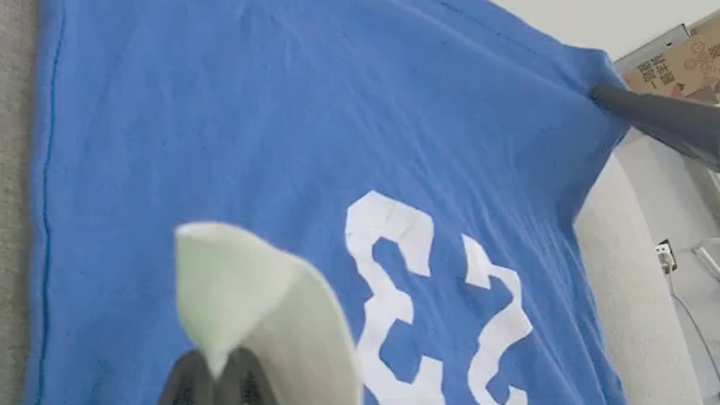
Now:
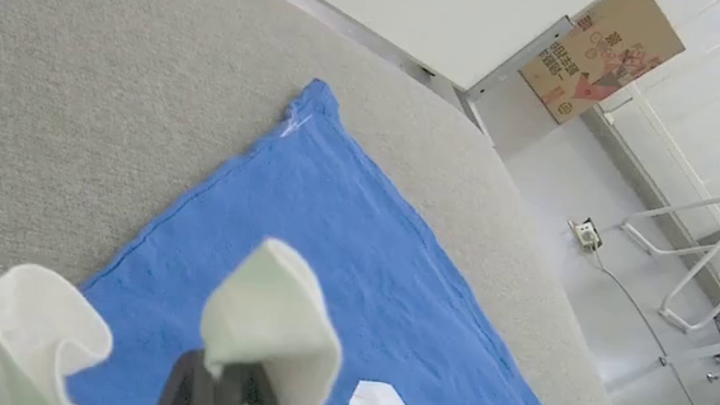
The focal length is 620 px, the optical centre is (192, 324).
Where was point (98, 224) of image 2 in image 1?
hidden
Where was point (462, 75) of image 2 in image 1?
hidden
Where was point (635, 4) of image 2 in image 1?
out of view
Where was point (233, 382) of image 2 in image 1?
on the gripper
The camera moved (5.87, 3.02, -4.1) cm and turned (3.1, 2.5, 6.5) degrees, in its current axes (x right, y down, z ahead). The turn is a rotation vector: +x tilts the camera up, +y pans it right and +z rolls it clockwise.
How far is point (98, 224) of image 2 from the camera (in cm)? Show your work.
In image 1: hidden, so can't triangulate
Depth ≈ 24.3 cm
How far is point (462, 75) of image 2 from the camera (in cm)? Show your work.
In image 1: hidden, so can't triangulate
Depth ≈ 164.3 cm
